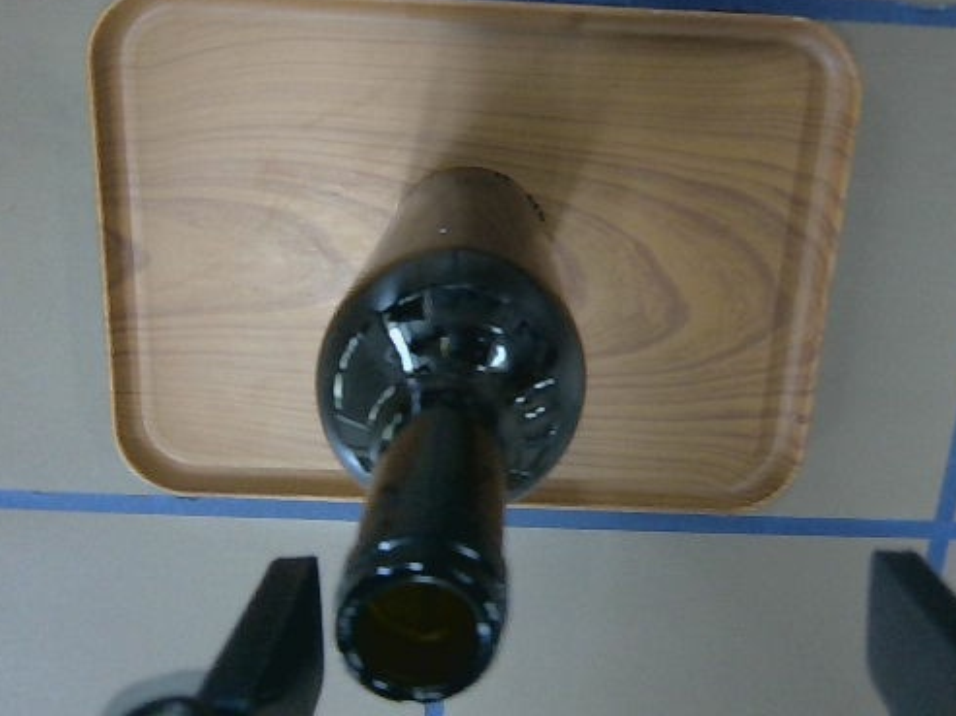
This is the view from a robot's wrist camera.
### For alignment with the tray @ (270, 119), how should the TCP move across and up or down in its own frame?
left by 11.8 centimetres, up by 9.1 centimetres

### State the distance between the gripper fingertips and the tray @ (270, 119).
approx 27.5 centimetres

